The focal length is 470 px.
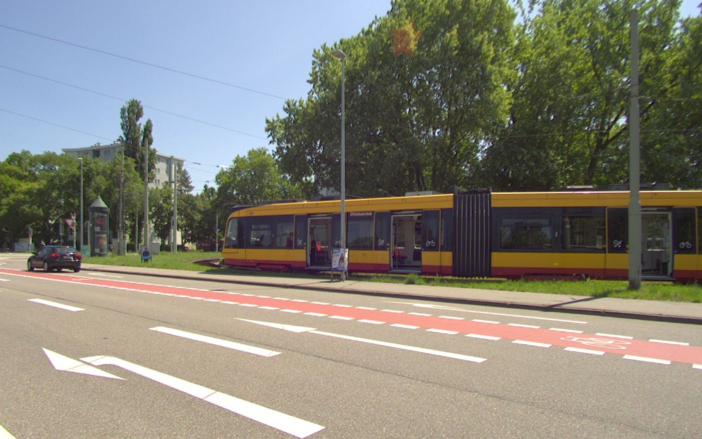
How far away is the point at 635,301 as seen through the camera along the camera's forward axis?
40.5ft

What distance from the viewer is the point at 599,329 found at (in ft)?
29.0

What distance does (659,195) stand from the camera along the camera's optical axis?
55.7 ft

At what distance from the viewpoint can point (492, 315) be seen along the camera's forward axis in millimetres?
10347

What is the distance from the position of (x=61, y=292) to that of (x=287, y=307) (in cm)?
779

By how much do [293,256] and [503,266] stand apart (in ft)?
29.5

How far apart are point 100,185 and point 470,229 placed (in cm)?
7242

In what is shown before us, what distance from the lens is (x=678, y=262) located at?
16.7 meters

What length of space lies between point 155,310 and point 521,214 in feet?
42.5

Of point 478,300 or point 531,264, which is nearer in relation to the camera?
point 478,300

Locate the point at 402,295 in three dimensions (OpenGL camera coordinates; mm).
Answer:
(1486, -2190, -13909)

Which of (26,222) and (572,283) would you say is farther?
(26,222)

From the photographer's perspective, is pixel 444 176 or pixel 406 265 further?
pixel 444 176

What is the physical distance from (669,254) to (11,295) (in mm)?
20960

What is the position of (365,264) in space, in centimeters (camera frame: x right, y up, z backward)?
(57, -183, -1939)

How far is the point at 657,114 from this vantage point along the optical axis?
30.2m

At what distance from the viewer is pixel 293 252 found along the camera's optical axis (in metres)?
21.1

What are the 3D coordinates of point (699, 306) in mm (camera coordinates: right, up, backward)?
(7890, -1939, -11365)

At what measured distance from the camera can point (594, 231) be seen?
19292 mm

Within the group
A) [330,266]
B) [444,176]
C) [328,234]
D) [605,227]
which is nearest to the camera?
[605,227]

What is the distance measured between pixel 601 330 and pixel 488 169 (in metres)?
23.0

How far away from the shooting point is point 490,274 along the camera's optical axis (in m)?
17.4

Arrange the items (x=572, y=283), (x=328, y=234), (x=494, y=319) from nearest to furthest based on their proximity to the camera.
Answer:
(x=494, y=319) → (x=572, y=283) → (x=328, y=234)
